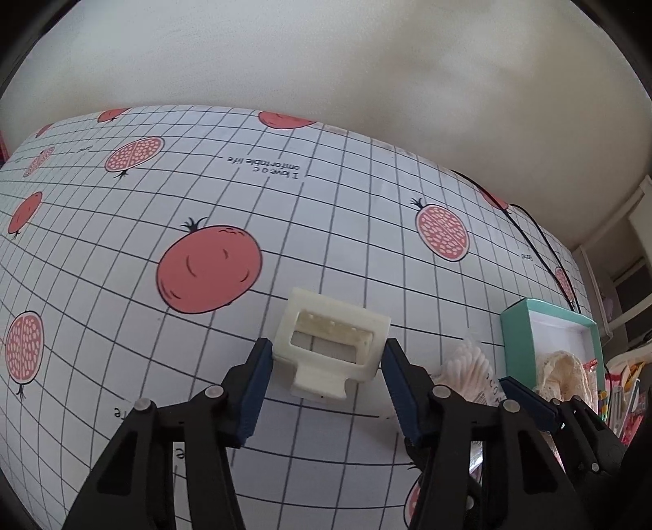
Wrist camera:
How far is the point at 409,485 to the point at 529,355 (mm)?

They're about 125 mm apart.

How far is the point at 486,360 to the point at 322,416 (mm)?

They're about 105 mm apart.

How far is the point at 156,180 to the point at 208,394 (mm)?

They're about 187 mm apart.

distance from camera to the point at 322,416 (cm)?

The depth is 11.8 cm.

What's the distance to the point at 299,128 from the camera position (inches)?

About 9.3 in.

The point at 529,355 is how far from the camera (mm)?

135 mm.

